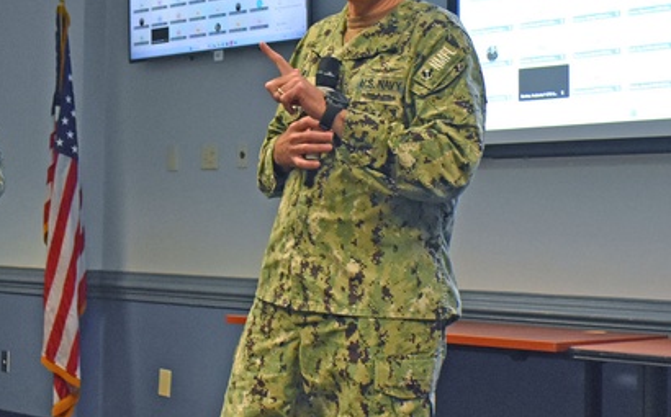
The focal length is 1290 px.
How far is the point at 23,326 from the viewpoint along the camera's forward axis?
5.96 m

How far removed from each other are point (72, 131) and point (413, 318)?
3152 mm

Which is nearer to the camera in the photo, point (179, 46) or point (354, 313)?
point (354, 313)

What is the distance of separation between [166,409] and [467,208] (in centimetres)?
173

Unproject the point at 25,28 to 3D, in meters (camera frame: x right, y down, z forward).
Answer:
(-1.49, -0.87, 6.12)

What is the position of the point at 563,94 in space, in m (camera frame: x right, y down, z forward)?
(0.71, -0.36, 4.10)

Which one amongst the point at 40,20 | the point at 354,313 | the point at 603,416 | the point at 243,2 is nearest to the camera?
the point at 354,313

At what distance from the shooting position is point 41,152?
6.01 meters

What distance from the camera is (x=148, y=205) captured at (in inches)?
221

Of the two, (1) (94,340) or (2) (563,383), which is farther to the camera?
(1) (94,340)

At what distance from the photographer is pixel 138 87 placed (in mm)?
5657

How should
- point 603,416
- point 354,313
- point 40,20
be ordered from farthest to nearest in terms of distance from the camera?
point 40,20
point 603,416
point 354,313

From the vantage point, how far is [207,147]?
17.5 feet

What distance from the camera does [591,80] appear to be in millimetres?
4035

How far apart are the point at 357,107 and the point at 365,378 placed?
1.82ft

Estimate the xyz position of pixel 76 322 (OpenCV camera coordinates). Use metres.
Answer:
(-1.10, 0.48, 5.38)

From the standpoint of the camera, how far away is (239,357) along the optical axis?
2683 mm

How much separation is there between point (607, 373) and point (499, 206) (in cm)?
67

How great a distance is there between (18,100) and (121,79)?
27.5 inches

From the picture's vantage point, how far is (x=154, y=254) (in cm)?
556

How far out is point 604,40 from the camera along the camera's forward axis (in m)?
3.99

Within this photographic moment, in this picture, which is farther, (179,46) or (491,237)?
(179,46)

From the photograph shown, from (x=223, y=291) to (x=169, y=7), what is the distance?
1231 millimetres
